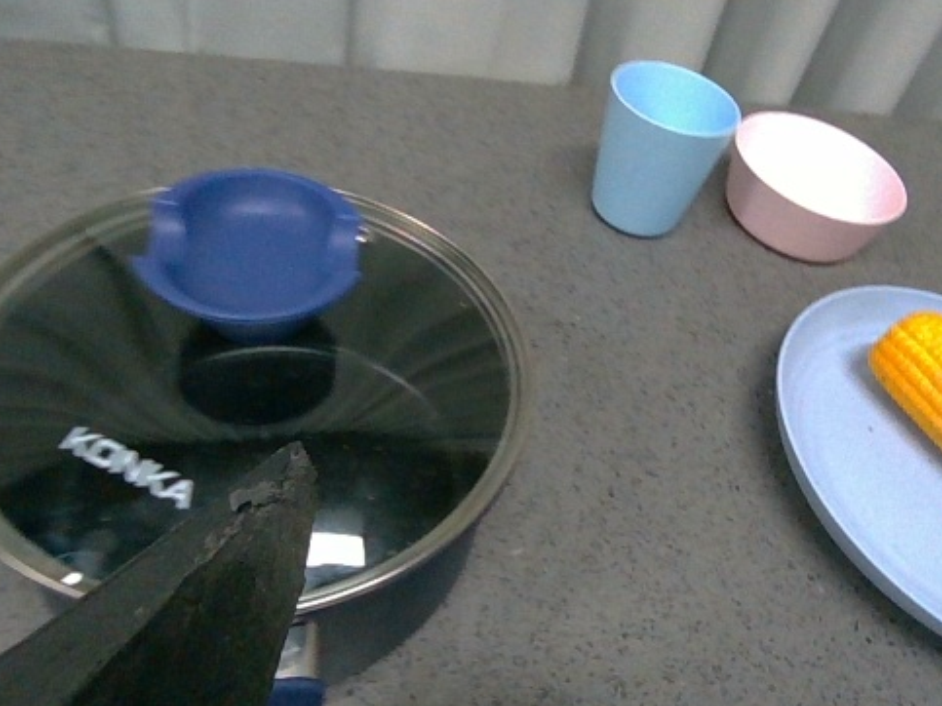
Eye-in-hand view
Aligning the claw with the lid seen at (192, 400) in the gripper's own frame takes 0.116 m to the left and 0.061 m down.
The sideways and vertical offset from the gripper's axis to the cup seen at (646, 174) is 0.039 m to the right and 0.076 m down.
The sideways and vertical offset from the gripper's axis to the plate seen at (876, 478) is 0.144 m to the right and 0.183 m down.
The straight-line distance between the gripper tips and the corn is 0.326 m.
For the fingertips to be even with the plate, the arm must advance 0.213 m.
